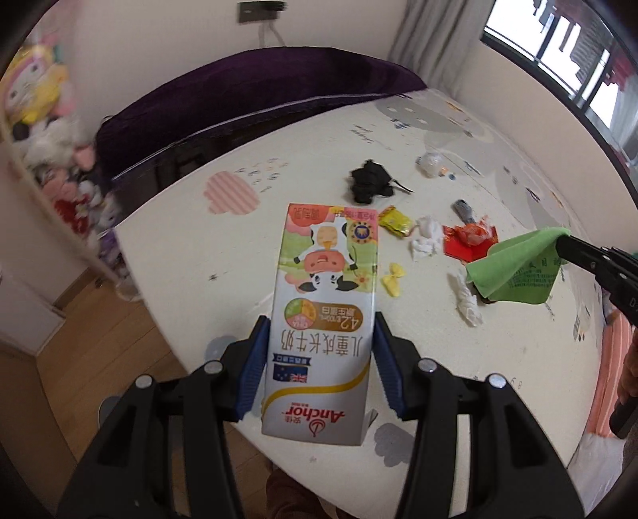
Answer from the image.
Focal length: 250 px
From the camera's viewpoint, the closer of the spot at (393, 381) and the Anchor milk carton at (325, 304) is the spot at (393, 381).
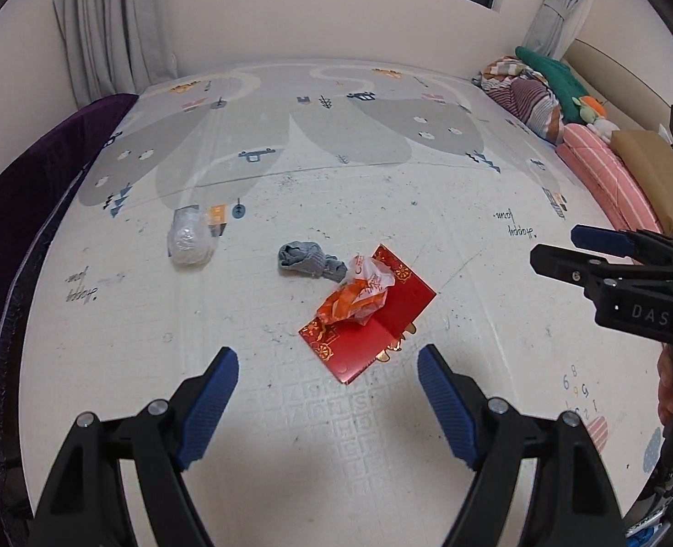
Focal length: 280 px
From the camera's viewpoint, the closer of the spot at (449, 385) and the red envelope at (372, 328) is the spot at (449, 385).
